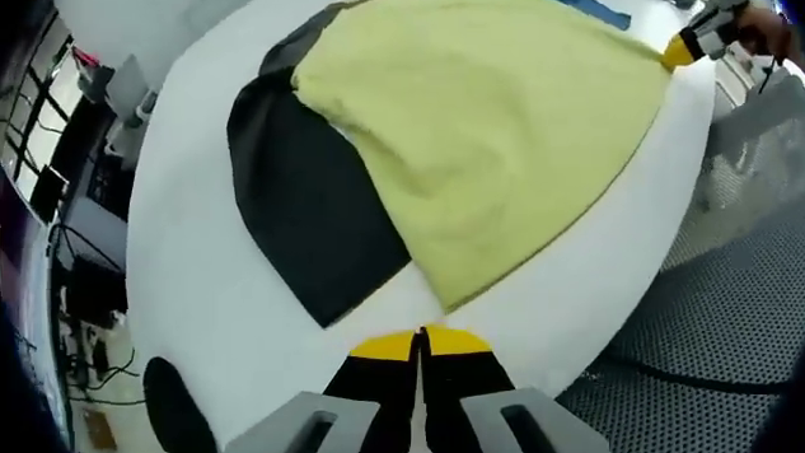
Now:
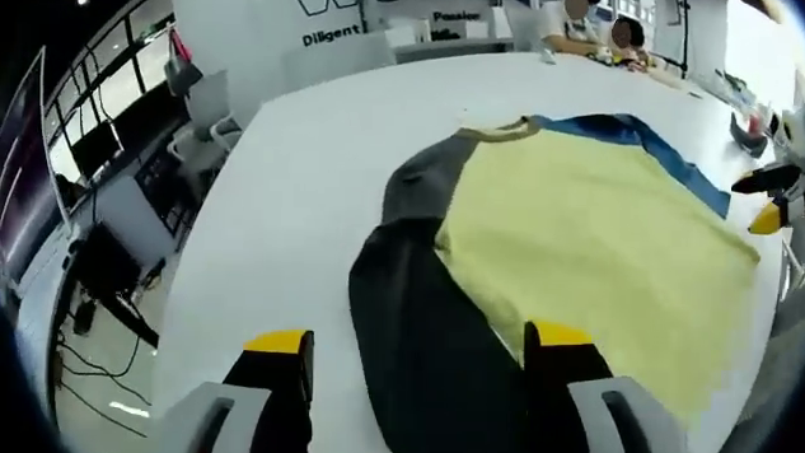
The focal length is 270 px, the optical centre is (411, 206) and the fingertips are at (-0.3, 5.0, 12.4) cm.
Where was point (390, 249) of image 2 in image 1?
[253, 103]
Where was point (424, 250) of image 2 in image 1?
[284, 95]
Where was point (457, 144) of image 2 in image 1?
[321, 17]
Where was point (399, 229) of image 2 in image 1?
[264, 85]
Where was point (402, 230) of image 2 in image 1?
[267, 86]
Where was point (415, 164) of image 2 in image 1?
[282, 42]
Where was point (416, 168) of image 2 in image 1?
[282, 44]
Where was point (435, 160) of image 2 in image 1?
[299, 35]
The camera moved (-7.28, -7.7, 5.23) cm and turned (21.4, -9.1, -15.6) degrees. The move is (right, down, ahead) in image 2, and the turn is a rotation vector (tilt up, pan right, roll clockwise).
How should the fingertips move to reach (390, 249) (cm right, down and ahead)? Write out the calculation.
In image 1: (253, 103)
Lens distortion: too large to triangulate
Estimated depth ≈ 20.5 cm
Right of the camera = (x - centre x) · depth / focal length = (390 - 411) · 20.5 / 270 = -1.6 cm
Down from the camera = (y - centre y) · depth / focal length = (249 - 206) · 20.5 / 270 = 3.3 cm
From the fingertips = (right, down, depth) - fingertips = (-1.6, 3.3, 20.5) - (-0.3, 5.0, 12.4) = (-1.3, -1.7, 8.1) cm
Between the fingers? no
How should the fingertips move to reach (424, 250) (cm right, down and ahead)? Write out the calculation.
In image 1: (284, 95)
Lens distortion: too large to triangulate
Estimated depth ≈ 21.6 cm
Right of the camera = (x - centre x) · depth / focal length = (424 - 411) · 21.6 / 270 = 1.0 cm
Down from the camera = (y - centre y) · depth / focal length = (250 - 206) · 21.6 / 270 = 3.5 cm
From the fingertips = (right, down, depth) - fingertips = (1.0, 3.5, 21.6) - (-0.3, 5.0, 12.4) = (1.3, -1.5, 9.2) cm
Between the fingers? no
